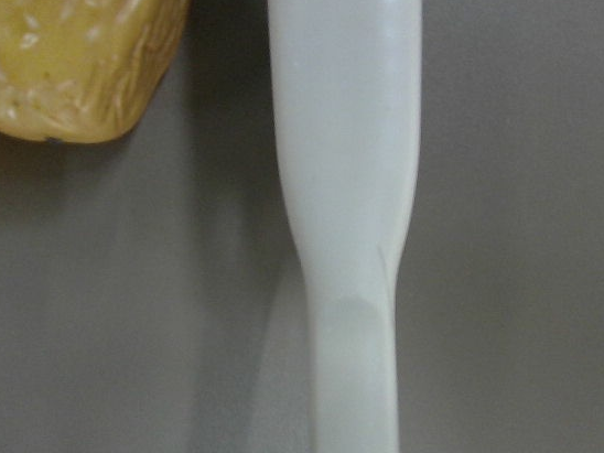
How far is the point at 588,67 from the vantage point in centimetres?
20.7

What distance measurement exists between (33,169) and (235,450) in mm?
144

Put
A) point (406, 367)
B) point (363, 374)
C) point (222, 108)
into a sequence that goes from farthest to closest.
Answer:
point (406, 367), point (222, 108), point (363, 374)

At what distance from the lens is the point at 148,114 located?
192 millimetres

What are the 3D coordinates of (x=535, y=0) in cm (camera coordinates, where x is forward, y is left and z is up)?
(19.9, -9.1, 8.9)

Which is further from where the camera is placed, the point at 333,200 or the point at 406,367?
the point at 406,367

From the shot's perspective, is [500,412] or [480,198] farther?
[500,412]

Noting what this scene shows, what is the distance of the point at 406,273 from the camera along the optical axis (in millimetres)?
216

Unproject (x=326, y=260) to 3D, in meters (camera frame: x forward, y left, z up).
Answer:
(0.123, -0.006, -0.008)

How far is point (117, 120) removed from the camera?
0.164m

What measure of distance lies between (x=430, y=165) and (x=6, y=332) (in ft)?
0.599

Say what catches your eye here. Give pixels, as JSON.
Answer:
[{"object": "potato", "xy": [75, 51]}]

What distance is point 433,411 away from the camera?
23.2 centimetres

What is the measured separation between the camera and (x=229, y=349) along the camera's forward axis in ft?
0.704

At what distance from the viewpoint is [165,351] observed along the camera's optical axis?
0.694 feet

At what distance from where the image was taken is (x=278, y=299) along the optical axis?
0.697 ft

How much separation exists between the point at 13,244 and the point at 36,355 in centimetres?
4.7

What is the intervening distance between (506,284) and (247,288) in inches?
4.46
